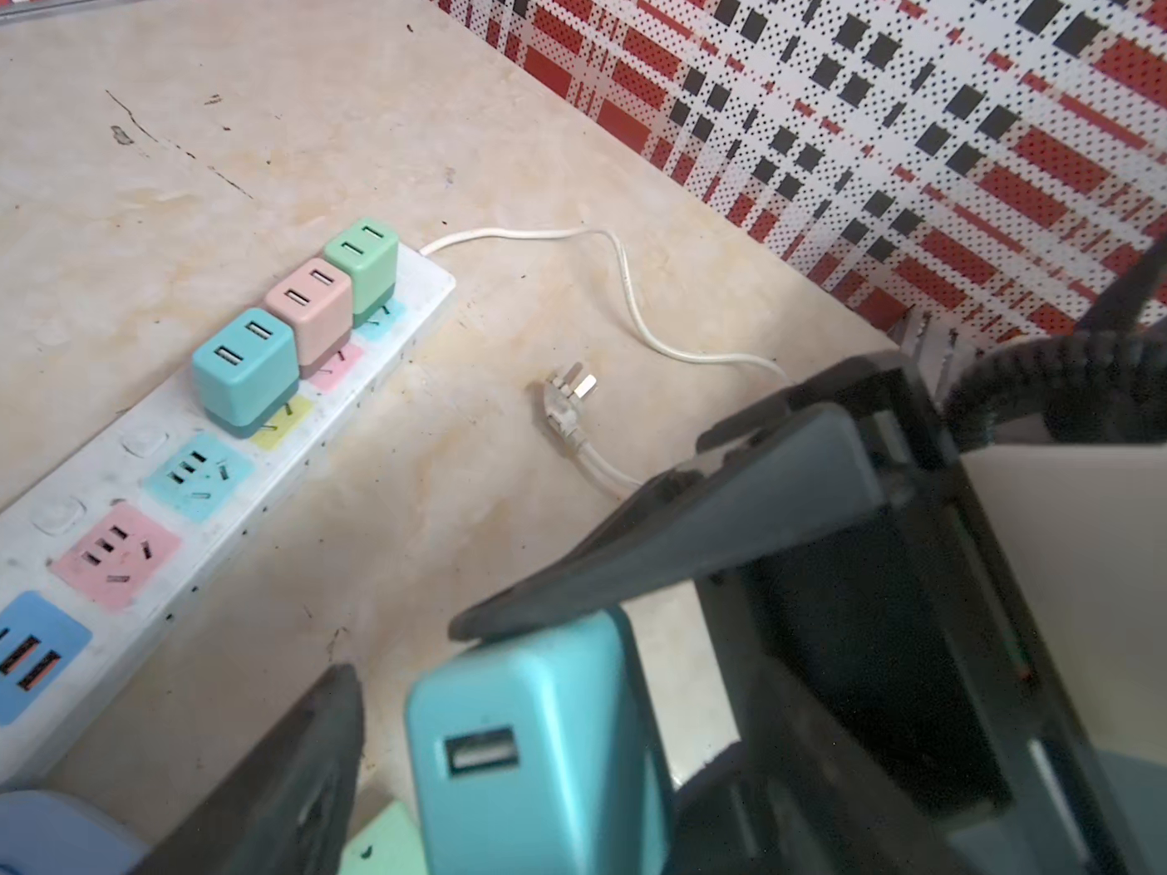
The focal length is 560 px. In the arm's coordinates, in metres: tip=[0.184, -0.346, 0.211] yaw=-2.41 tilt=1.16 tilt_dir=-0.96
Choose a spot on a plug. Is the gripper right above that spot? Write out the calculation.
Plug: at (539, 754)
Going straight down, the gripper lands at: (548, 700)
Gap right in the picture ~ -0.005 m
Gap up in the picture ~ -0.009 m
Picture right, in the arm's axes = (cos(yaw), sin(yaw)) = (cos(-2.41), sin(-2.41)) = (-0.744, -0.668)
Picture up, in the arm's axes = (-sin(yaw), cos(yaw)) = (0.668, -0.744)
Move = gap right * picture right + gap up * picture up = -0.005 * (-0.744, -0.668) + (-0.009) * (0.668, -0.744) = (-0.002, 0.010) m
New position = tip + move = (0.184, -0.346) + (-0.002, 0.010) = (0.182, -0.336) m
Length of the move = sqrt((-0.002)**2 + 0.010**2) = 0.010 m
Lined up (within 0.02 m)? 0.010 < 0.02, so yes
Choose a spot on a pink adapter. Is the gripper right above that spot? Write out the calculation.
Pink adapter: at (307, 307)
Going straight down, the gripper lands at: (548, 700)
Gap right in the picture ~ -0.090 m
Gap up in the picture ~ 0.180 m
Picture right, in the arm's axes = (cos(yaw), sin(yaw)) = (cos(-2.41), sin(-2.41)) = (-0.744, -0.668)
Picture up, in the arm's axes = (-sin(yaw), cos(yaw)) = (0.668, -0.744)
Move = gap right * picture right + gap up * picture up = -0.090 * (-0.744, -0.668) + 0.180 * (0.668, -0.744) = (0.187, -0.074) m
New position = tip + move = (0.184, -0.346) + (0.187, -0.074) = (0.371, -0.420) m
Length of the move = sqrt(0.187**2 + (-0.074)**2) = 0.201 m
Lined up (within 0.02 m)? 0.201 >= 0.02, so no
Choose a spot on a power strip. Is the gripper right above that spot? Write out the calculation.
Power strip: at (9, 564)
Going straight down, the gripper lands at: (548, 700)
Gap right in the picture ~ -0.177 m
Gap up in the picture ~ 0.069 m
Picture right, in the arm's axes = (cos(yaw), sin(yaw)) = (cos(-2.41), sin(-2.41)) = (-0.744, -0.668)
Picture up, in the arm's axes = (-sin(yaw), cos(yaw)) = (0.668, -0.744)
Move = gap right * picture right + gap up * picture up = -0.177 * (-0.744, -0.668) + 0.069 * (0.668, -0.744) = (0.178, 0.067) m
New position = tip + move = (0.184, -0.346) + (0.178, 0.067) = (0.362, -0.279) m
Length of the move = sqrt(0.178**2 + 0.067**2) = 0.190 m
Lined up (within 0.02 m)? 0.190 >= 0.02, so no
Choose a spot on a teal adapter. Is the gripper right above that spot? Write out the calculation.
Teal adapter: at (245, 366)
Going straight down, the gripper lands at: (548, 700)
Gap right in the picture ~ -0.106 m
Gap up in the picture ~ 0.142 m
Picture right, in the arm's axes = (cos(yaw), sin(yaw)) = (cos(-2.41), sin(-2.41)) = (-0.744, -0.668)
Picture up, in the arm's axes = (-sin(yaw), cos(yaw)) = (0.668, -0.744)
Move = gap right * picture right + gap up * picture up = -0.106 * (-0.744, -0.668) + 0.142 * (0.668, -0.744) = (0.174, -0.035) m
New position = tip + move = (0.184, -0.346) + (0.174, -0.035) = (0.358, -0.381) m
Length of the move = sqrt(0.174**2 + (-0.035)**2) = 0.177 m
Lined up (within 0.02 m)? 0.177 >= 0.02, so no
